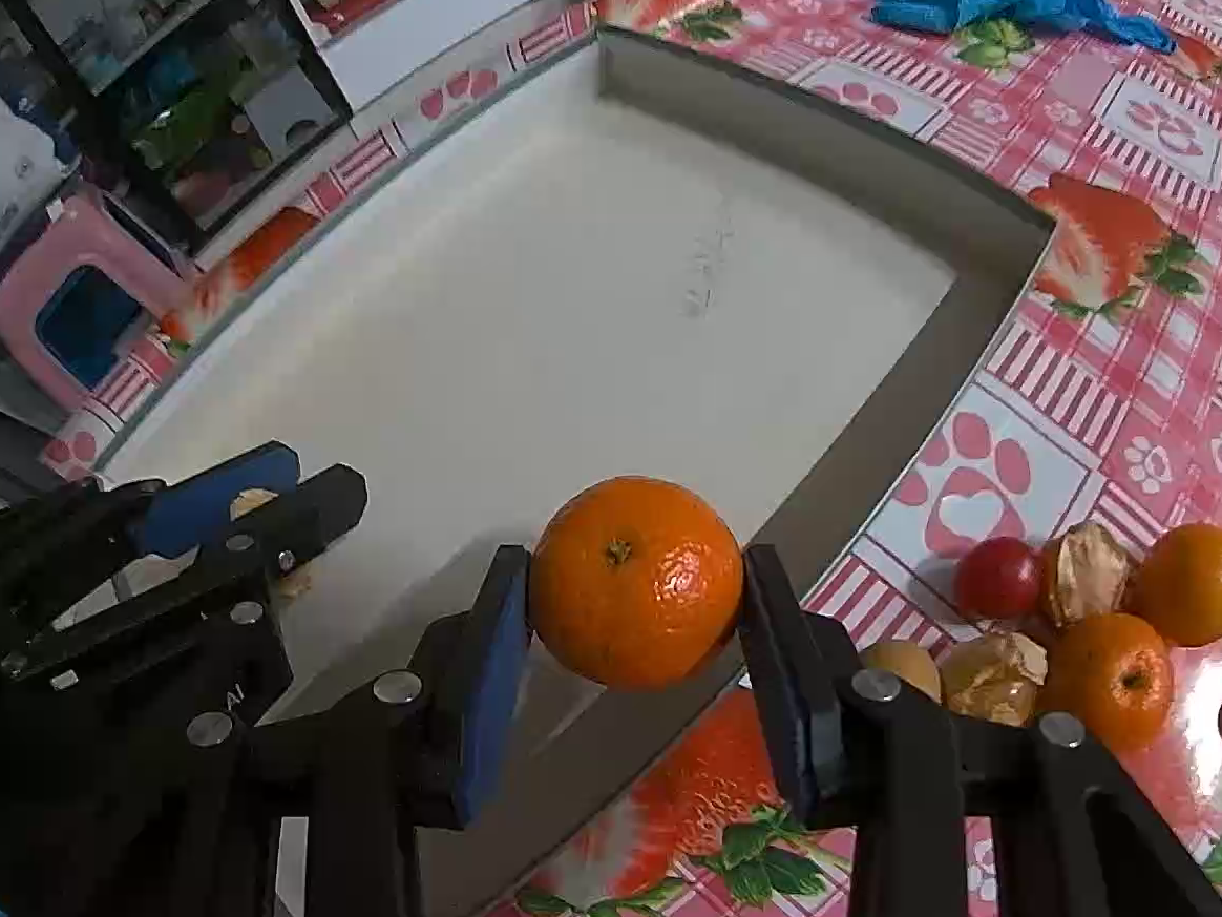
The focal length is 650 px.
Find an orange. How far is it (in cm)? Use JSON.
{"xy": [637, 598], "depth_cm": 9.7}
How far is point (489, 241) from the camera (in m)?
0.242
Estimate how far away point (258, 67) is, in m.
1.093
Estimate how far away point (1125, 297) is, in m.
0.181
